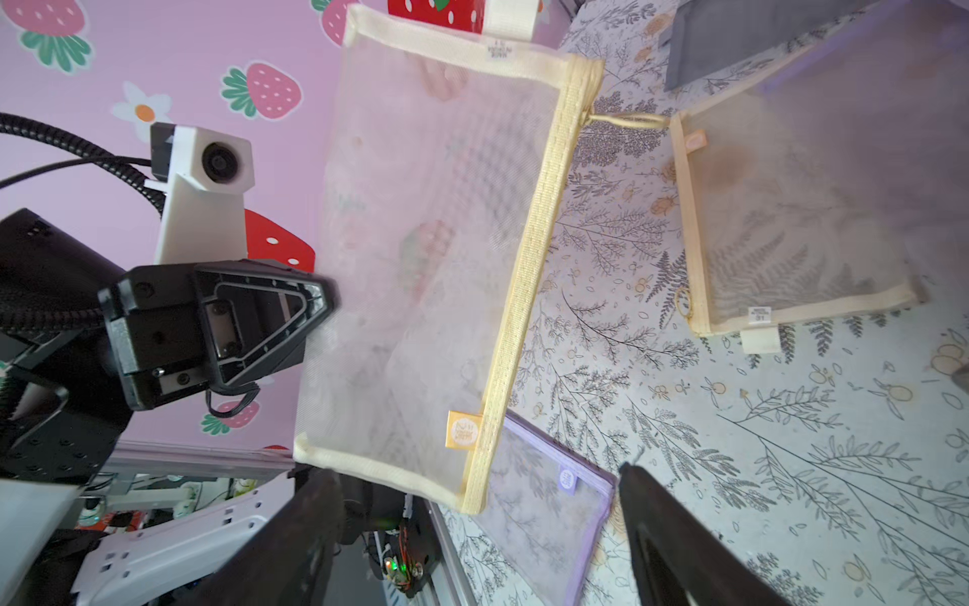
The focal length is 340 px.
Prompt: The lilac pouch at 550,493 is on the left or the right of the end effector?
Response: right

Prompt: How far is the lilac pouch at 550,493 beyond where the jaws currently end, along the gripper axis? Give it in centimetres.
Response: about 15.4 cm

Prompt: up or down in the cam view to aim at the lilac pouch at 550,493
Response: down

